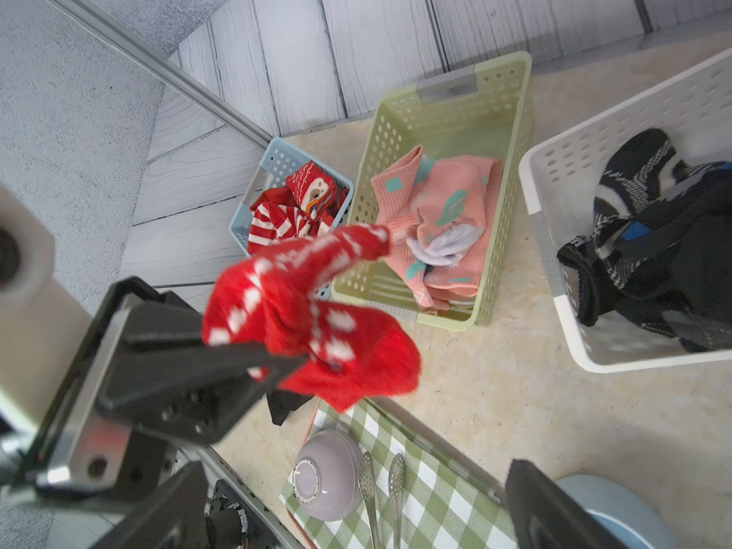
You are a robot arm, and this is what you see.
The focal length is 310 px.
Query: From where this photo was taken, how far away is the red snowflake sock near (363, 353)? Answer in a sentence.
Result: Its depth is about 13.2 cm.
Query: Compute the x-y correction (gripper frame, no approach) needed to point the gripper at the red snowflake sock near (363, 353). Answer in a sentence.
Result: Move the gripper 0.1 cm right and 0.7 cm up.
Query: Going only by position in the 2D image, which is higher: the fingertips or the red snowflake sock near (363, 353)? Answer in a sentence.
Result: The red snowflake sock near (363, 353) is higher in the 2D image.
